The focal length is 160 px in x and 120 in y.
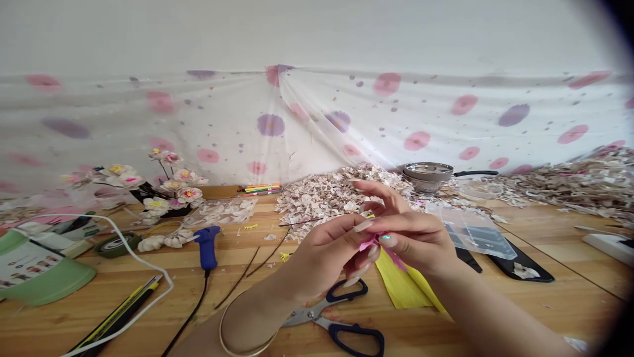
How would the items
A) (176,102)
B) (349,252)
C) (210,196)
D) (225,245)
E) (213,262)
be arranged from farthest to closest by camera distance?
1. (210,196)
2. (176,102)
3. (225,245)
4. (213,262)
5. (349,252)

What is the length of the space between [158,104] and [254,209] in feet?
1.643

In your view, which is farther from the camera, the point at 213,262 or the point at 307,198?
the point at 307,198

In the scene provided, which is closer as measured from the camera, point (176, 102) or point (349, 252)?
point (349, 252)

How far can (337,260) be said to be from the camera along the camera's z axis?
11.9 centimetres

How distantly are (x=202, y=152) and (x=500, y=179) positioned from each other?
1246 millimetres

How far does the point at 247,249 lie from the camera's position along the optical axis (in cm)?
39.4

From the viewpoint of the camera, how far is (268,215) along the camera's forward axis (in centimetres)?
50.8

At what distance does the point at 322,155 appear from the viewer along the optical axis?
0.600 metres

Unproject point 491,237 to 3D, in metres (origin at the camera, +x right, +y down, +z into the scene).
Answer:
(0.431, 0.192, 0.389)

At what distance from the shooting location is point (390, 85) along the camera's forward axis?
0.463 m

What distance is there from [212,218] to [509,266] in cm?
76.3

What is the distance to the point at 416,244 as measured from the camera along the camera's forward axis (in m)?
0.131

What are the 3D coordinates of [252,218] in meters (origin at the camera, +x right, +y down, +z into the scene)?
(-0.211, 0.164, 0.493)

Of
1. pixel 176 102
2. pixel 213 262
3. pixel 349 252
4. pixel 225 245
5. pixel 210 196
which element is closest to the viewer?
pixel 349 252

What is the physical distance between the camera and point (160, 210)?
0.428 m

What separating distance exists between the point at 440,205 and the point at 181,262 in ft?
2.479

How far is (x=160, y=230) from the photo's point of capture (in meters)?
0.481

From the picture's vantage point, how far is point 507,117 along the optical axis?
0.542m

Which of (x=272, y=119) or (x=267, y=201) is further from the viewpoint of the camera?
(x=267, y=201)

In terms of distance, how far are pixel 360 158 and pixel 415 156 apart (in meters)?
0.231

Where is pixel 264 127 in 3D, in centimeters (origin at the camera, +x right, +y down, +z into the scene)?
(-18.2, -23.1, 51.9)

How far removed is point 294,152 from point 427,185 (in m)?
0.522
